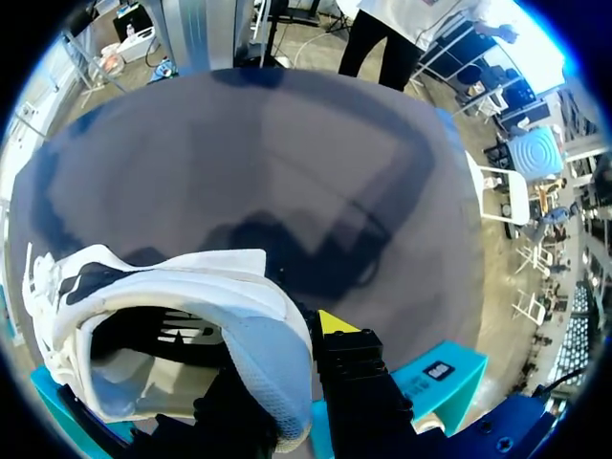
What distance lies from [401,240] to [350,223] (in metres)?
0.110

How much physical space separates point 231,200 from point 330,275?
181 mm

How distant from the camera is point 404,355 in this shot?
12.81 inches

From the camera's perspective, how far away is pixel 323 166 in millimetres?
310

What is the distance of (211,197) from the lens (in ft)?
0.862

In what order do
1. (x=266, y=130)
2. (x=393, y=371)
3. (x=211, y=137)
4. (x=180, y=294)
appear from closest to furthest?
1. (x=180, y=294)
2. (x=211, y=137)
3. (x=266, y=130)
4. (x=393, y=371)

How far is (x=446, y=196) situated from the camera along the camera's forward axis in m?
0.389

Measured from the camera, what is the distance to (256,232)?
0.904 ft

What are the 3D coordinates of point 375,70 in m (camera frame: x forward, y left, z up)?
(1.397, -0.694, 1.604)

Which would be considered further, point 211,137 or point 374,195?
point 374,195

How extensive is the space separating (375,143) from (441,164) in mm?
211

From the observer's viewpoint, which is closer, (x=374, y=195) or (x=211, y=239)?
(x=211, y=239)

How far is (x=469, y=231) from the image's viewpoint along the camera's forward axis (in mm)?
409

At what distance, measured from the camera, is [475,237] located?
1.377 feet

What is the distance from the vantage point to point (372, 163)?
336mm

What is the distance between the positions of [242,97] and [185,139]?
0.124 m

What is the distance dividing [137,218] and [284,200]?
0.234 metres

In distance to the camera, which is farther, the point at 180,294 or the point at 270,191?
the point at 270,191

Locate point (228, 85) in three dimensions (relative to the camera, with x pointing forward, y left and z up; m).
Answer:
(0.278, 0.140, 0.274)

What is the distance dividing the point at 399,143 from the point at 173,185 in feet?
1.396

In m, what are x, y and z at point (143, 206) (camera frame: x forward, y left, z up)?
(0.233, 0.243, 0.043)

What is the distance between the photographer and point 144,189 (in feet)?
0.770

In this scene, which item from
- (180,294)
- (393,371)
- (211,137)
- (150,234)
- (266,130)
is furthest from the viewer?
(393,371)
